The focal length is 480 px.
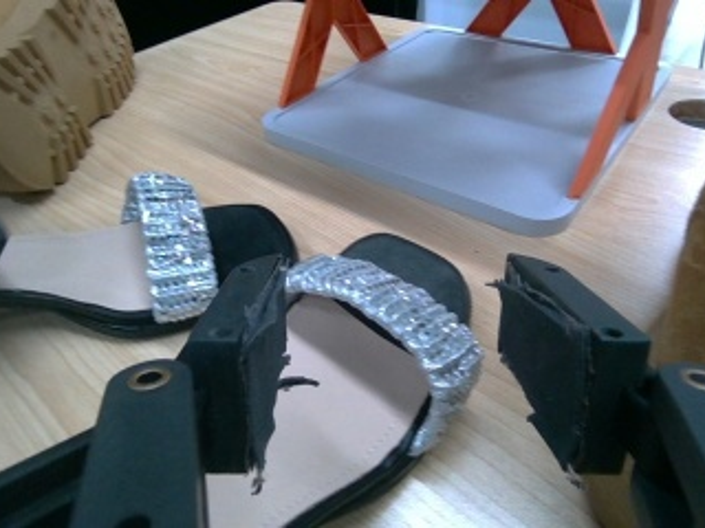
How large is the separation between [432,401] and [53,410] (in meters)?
0.17

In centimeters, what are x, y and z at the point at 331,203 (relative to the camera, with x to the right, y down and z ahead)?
(-1.3, -3.9, 30.6)

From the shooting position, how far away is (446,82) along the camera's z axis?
1.329 feet

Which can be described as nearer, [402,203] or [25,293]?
[25,293]

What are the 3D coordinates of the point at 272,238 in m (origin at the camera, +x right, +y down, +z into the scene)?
(-0.043, -0.014, 0.256)

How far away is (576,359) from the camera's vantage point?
74mm

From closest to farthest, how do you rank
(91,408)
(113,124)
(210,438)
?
(210,438) → (91,408) → (113,124)

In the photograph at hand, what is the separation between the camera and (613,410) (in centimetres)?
7.3

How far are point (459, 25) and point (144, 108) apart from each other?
5.304ft

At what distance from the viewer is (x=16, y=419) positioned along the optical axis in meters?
0.21

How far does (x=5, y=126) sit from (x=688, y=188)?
0.43 m

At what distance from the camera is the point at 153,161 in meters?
0.36

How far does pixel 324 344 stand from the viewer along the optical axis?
0.675 ft

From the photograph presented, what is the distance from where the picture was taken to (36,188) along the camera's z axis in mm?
327

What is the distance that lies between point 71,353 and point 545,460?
0.22 meters

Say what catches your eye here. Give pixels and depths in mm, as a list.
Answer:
- glitter strap [388,306]: 172 mm

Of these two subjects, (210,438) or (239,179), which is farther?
(239,179)

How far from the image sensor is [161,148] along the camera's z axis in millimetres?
378
